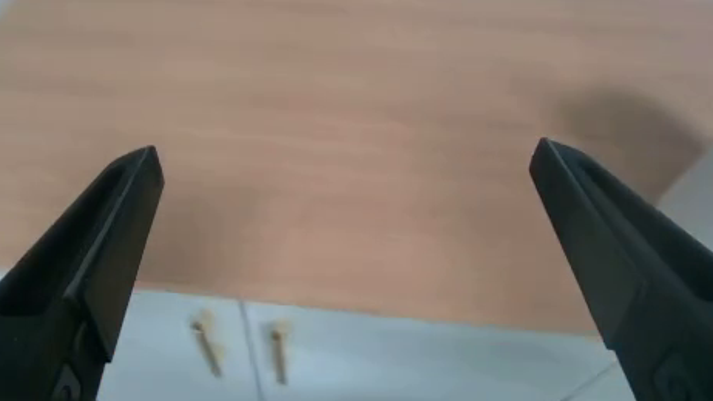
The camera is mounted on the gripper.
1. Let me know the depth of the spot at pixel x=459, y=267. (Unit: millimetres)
The spot at pixel x=459, y=267 sits about 471 mm away.
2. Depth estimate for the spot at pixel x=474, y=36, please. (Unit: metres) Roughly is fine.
Depth: 0.68 m.
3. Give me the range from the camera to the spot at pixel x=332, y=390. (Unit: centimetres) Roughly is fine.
About 69 cm.
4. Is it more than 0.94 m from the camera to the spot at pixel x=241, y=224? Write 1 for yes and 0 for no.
0
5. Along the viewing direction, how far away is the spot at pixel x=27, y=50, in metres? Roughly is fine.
I'd say 0.59 m.
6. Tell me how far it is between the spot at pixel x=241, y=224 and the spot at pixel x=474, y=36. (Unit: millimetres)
Somewhere around 415 mm.
